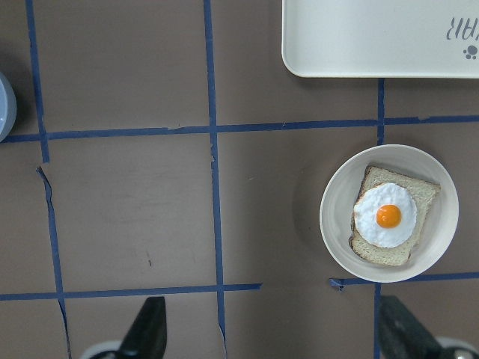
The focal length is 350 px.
how far ahead of the gripper tips is the plate at (401, 158) along its axis
A: 60.0cm
B: 33.7cm
B

Vertically, in the tool's frame, how far is it from the tool tip's line to the plate at (401, 158)?
A: down by 5.3cm
B: up by 5.3cm
B

Quick sanity check: is the bread at (423, 191) closer than 80cm to the end effector tips?
A: Yes
B: No
A

